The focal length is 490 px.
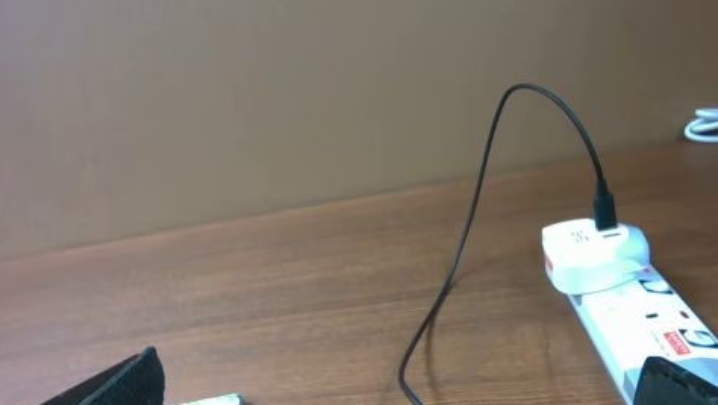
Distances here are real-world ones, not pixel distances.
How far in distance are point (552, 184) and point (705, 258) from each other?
0.198 meters

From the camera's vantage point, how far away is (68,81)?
628 millimetres

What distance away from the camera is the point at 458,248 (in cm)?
47.3

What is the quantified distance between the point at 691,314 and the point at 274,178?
493 mm

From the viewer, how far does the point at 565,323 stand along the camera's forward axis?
0.350m

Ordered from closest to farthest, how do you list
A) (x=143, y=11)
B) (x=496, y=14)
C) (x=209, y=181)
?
(x=496, y=14) < (x=143, y=11) < (x=209, y=181)

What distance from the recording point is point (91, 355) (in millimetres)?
476

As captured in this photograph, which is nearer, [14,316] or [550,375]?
[550,375]

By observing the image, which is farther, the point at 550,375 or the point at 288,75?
the point at 288,75

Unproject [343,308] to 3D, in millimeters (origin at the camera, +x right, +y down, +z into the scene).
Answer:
(-13, 94, 439)

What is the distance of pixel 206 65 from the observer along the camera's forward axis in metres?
0.602

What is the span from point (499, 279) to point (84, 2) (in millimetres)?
552

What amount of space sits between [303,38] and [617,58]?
36.5cm

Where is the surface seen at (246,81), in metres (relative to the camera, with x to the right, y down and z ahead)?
(-0.134, -0.146, 0.604)

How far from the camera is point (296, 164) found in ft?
2.118

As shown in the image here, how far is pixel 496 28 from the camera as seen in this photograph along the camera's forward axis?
1.790 feet

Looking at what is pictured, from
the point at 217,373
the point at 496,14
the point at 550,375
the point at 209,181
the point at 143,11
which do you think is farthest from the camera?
the point at 209,181

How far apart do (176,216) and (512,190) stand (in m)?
0.451

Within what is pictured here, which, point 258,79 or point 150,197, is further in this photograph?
point 150,197

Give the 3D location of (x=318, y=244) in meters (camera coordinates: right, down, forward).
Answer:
(-0.043, 0.047, 0.556)

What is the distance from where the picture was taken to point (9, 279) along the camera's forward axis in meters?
0.687

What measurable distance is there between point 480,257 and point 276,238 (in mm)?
257

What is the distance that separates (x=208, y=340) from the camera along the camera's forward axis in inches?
17.70
